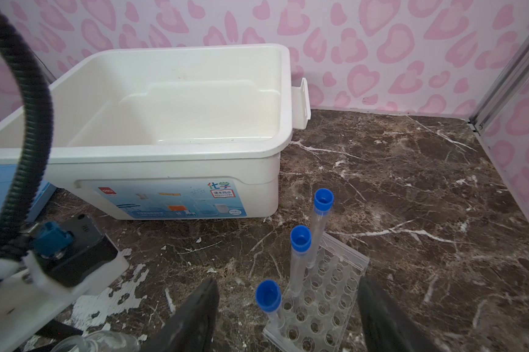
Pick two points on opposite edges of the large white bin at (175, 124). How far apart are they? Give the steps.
True size: about 25.8 cm
Edges: (175, 48), (178, 218)
Size in pixels = sqrt((178 - 175)^2 + (218 - 48)^2) = 170 px
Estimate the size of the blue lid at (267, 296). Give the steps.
True size: about 1.6 cm
Edges: (255, 296), (281, 296)
Size in pixels = 281 - 255 = 26 px
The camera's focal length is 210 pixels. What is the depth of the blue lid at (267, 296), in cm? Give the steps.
Depth = focal length * true size / size in pixels = 210 * 1.6 / 26 = 12.9 cm
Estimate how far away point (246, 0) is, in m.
0.416
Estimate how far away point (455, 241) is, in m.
0.308
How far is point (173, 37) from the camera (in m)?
0.487
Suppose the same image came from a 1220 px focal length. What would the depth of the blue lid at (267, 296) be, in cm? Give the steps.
Depth = focal length * true size / size in pixels = 1220 * 1.6 / 26 = 75.1 cm
